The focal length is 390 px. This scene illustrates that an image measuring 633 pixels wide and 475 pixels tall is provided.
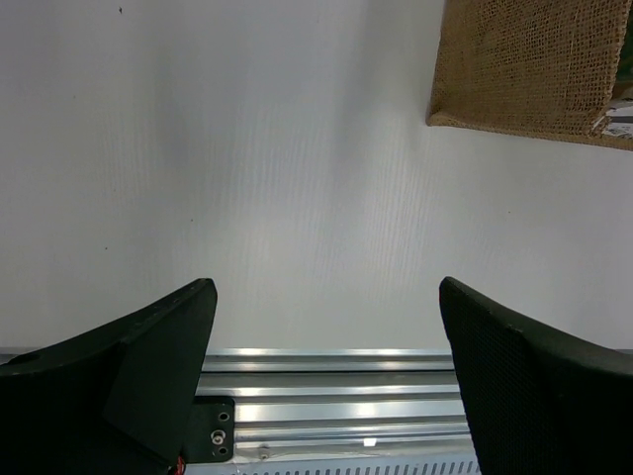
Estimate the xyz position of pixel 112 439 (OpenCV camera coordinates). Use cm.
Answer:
(-4.4, 4.2, 8.0)

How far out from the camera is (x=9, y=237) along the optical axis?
0.29m

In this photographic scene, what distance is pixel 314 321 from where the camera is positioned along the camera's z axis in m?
0.35

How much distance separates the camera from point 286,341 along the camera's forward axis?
0.35m

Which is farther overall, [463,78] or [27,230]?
[27,230]

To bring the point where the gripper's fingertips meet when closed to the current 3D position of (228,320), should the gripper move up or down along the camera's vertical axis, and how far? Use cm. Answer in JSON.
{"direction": "down", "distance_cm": 5.2}

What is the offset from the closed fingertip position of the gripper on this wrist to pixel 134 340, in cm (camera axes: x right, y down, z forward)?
(-4.4, 0.5, -6.1)

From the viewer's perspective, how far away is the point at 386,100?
0.982ft

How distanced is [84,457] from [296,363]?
29.8 cm

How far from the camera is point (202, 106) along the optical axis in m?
0.28

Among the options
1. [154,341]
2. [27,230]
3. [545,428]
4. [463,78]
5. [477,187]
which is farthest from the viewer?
[477,187]

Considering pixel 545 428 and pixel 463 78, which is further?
pixel 463 78

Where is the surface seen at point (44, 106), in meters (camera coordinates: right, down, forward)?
(-0.192, -0.091, 0.265)

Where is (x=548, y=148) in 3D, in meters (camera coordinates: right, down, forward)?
(0.198, -0.078, 0.334)

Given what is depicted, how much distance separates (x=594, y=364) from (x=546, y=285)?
0.35m

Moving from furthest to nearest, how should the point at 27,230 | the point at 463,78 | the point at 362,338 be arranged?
the point at 362,338 → the point at 27,230 → the point at 463,78

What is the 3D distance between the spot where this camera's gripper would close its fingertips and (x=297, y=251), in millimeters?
178

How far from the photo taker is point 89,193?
0.29 metres

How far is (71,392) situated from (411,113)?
0.29m

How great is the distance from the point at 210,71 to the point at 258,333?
8.56 inches

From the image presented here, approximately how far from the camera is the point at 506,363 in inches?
3.64

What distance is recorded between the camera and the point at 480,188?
1.100 ft

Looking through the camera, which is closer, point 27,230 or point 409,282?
point 27,230

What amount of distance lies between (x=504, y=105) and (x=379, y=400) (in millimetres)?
295

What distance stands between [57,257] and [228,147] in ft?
0.52

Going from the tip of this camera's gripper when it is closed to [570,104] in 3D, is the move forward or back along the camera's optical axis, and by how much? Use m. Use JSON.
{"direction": "forward", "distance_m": 0.027}

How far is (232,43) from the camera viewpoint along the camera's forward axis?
27.1 cm
